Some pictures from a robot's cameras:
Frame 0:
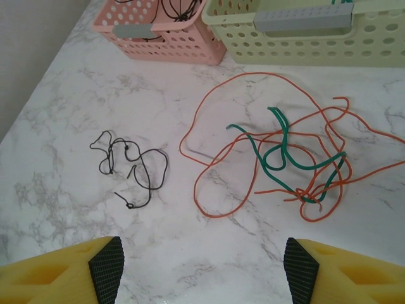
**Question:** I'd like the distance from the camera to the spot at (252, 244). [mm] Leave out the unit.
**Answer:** 234

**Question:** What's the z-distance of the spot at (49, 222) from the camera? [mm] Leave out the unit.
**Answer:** 383

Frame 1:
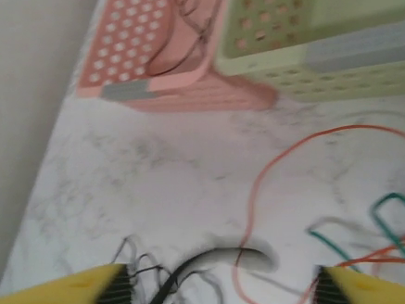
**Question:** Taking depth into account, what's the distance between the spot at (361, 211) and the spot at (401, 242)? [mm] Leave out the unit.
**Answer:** 28

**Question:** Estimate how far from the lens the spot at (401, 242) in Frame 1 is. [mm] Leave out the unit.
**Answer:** 193

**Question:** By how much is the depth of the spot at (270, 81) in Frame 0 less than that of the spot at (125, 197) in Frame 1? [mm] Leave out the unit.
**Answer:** 119

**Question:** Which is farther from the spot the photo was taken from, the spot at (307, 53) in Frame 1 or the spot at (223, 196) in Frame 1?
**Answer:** spot at (223, 196) in Frame 1

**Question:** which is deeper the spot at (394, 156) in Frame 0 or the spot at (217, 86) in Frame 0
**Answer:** spot at (217, 86) in Frame 0

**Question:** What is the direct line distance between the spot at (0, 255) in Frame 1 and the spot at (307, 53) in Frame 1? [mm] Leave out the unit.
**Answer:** 688

